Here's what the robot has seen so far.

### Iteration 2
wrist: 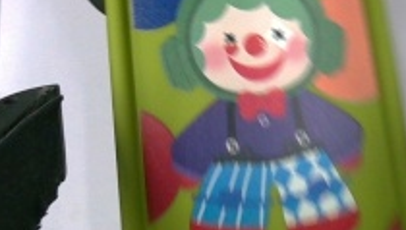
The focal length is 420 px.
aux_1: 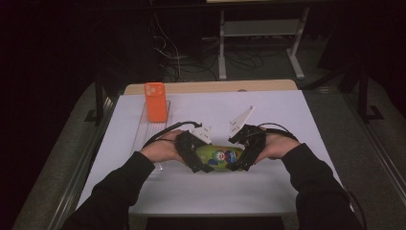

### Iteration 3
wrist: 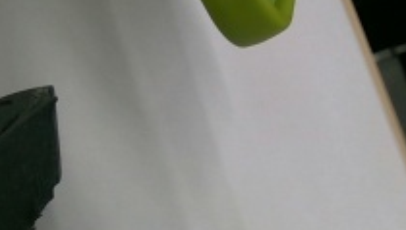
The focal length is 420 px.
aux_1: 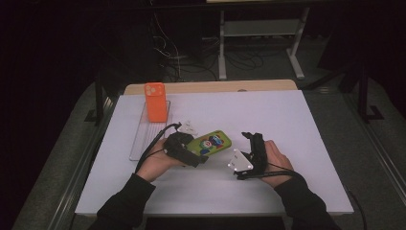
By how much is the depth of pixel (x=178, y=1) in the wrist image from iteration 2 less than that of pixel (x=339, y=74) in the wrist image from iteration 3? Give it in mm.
216mm.
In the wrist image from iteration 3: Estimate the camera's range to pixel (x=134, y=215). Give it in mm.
Approx. 161mm.
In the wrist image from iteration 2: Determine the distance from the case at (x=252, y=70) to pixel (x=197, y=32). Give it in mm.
Approx. 21mm.
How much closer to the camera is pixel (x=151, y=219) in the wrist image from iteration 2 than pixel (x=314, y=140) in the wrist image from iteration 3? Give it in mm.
154mm.
